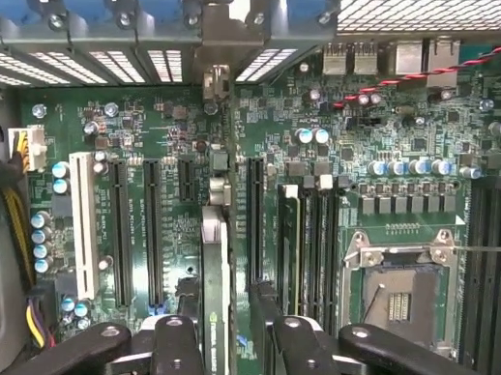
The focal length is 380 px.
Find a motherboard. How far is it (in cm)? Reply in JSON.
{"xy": [343, 195], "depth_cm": 22.3}
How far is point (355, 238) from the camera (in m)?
0.238
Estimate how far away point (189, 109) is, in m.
0.224
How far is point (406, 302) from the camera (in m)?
0.244
